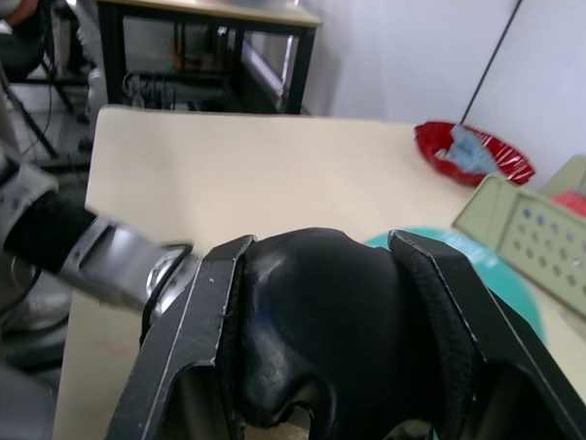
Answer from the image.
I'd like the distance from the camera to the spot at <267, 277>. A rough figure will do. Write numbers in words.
three inches

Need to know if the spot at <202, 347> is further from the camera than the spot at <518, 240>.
no

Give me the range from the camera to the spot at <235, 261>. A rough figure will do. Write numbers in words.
three inches

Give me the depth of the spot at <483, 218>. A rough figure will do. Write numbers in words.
twenty-one inches

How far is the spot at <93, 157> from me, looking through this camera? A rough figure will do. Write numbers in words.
twenty-three inches

